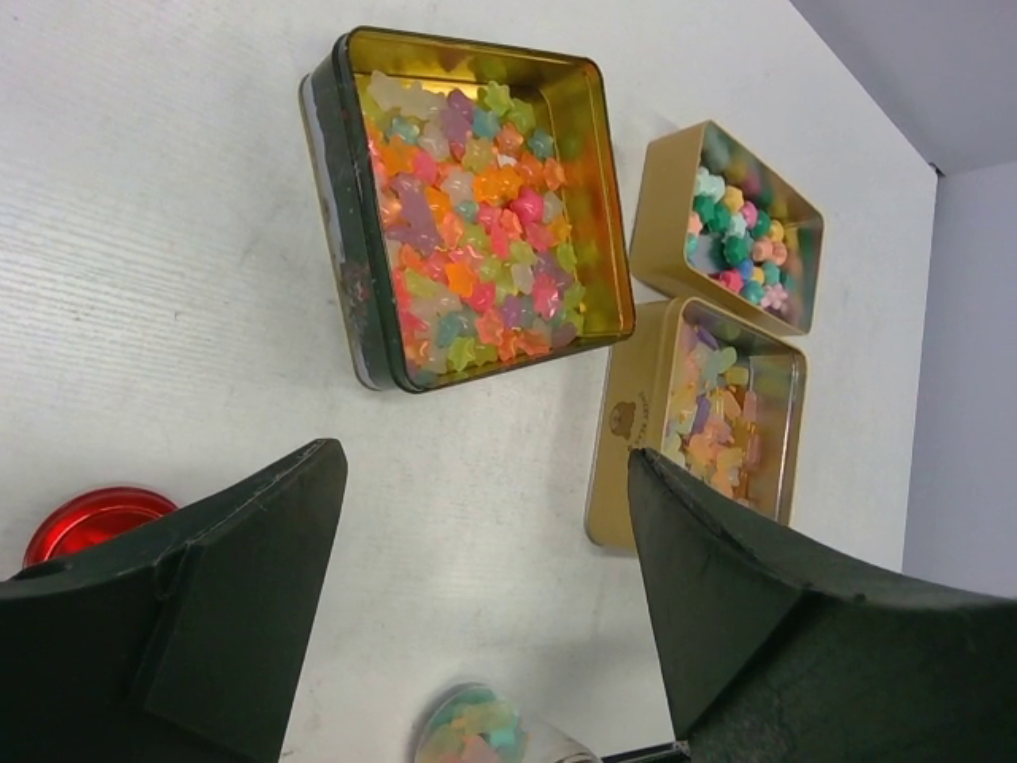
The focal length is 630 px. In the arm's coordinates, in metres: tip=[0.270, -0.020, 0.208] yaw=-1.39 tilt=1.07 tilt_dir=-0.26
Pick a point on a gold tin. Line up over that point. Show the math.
Gold tin: at (676, 154)
Spot straight below the gripper: (251, 431)
Offset right in the picture ≈ 0.286 m
Offset up in the picture ≈ 0.200 m
Picture right, in the arm's axes = (cos(yaw), sin(yaw)) = (cos(-1.39), sin(-1.39)) = (0.180, -0.984)
Picture up, in the arm's axes = (-sin(yaw), cos(yaw)) = (0.984, 0.180)
Move = offset right × picture right + offset up × picture up = 0.286 × (0.180, -0.984) + 0.200 × (0.984, 0.180) = (0.248, -0.245) m
Goal = tip + move = (0.270, -0.020) + (0.248, -0.245) = (0.518, -0.265) m
Distance to move = √(0.248² + (-0.245)²) = 0.349 m
Already lined up (within 0.02 m)? 0.349 ≥ 0.02, so no
